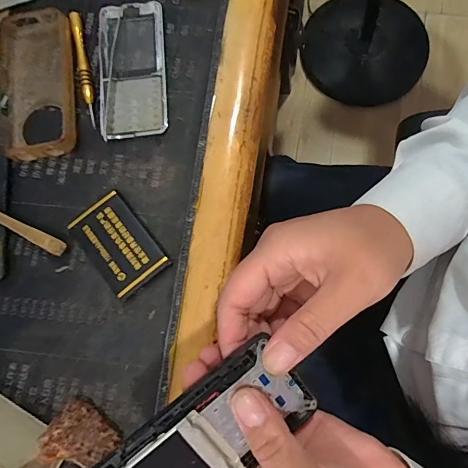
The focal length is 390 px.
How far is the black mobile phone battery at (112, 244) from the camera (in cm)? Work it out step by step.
Opposite edges: (89, 208), (146, 283)
Physical size: about 7.5 cm
Apparent size = sqrt((146 - 89)^2 + (283 - 208)^2) = 94 px
Distance from the camera = focal length * physical size / apparent size = 390 * 7.5 / 94 = 31.1 cm
